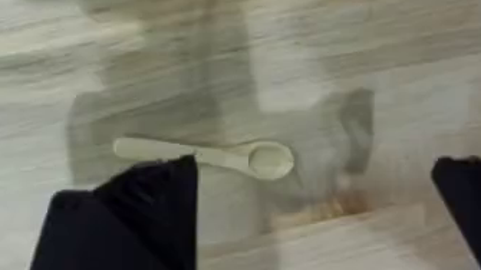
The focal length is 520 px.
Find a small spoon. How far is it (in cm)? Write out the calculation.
Pixel: (262, 160)
Edge pixels: (121, 157), (293, 161)
Apparent span = √((293 - 121)² + (161 - 157)²) = 172 px
True span ≈ 10.9 cm
Distance = focal length · true span / apparent span = 520 · 10.9 / 172 = 33.0 cm
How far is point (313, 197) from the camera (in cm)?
34.2
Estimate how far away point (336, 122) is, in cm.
33.6
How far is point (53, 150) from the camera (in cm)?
31.3
